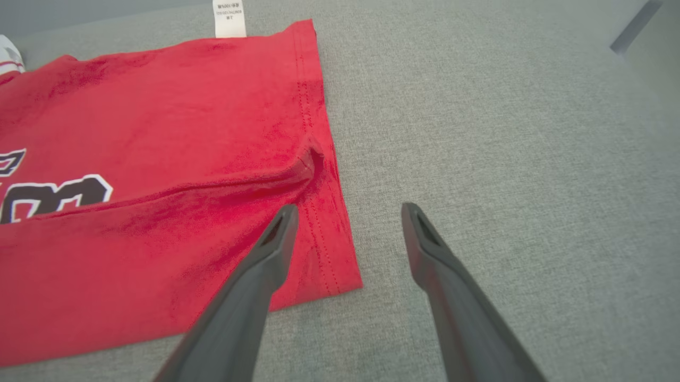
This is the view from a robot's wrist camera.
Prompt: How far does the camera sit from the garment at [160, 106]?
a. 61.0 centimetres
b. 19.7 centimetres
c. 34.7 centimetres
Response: b.

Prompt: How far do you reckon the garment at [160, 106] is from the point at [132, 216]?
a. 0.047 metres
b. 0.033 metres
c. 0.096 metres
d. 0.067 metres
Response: c.

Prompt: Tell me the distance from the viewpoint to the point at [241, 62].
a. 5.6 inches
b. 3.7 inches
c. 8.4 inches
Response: c.

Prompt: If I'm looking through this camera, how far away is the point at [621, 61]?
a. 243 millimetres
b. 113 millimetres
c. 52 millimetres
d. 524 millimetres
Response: a.

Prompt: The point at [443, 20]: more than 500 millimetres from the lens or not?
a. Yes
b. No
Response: b.

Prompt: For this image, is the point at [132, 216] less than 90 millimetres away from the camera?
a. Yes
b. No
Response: b.

